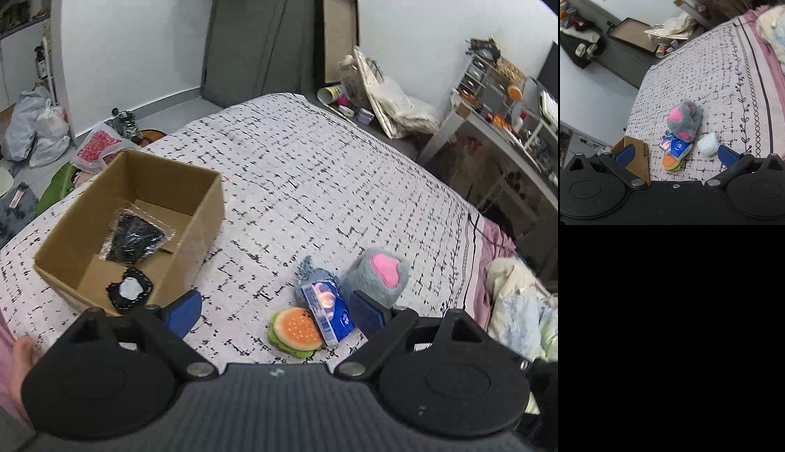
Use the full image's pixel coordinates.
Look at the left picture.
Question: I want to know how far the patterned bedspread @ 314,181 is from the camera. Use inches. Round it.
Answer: In camera coordinates, the patterned bedspread @ 314,181 has a depth of 18 inches.

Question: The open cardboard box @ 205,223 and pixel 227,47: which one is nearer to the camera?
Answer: Looking at the open cardboard box @ 205,223 and pixel 227,47, the camera sits closer to the open cardboard box @ 205,223.

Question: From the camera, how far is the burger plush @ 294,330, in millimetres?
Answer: In this image, the depth of the burger plush @ 294,330 is roughly 259 millimetres.

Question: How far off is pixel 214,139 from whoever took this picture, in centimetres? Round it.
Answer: Looking through the camera, pixel 214,139 is about 49 centimetres away.

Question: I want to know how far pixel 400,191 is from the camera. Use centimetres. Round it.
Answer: Relative to the camera, pixel 400,191 sits at a depth of 52 centimetres.

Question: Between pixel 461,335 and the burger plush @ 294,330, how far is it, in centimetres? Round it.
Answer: distance from the burger plush @ 294,330 to pixel 461,335 is roughly 20 centimetres

